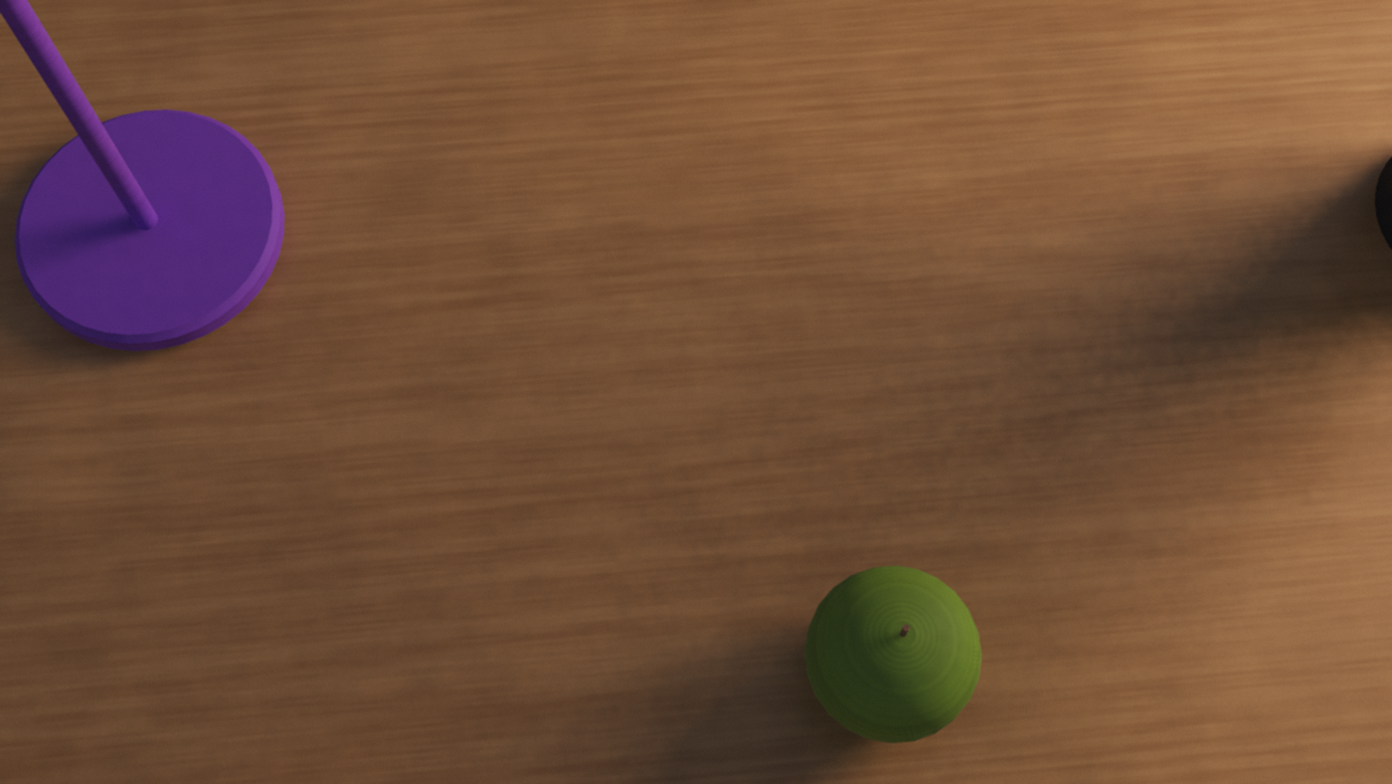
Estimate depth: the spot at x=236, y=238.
75 cm
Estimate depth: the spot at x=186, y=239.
75 cm
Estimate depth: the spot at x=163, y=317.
74 cm
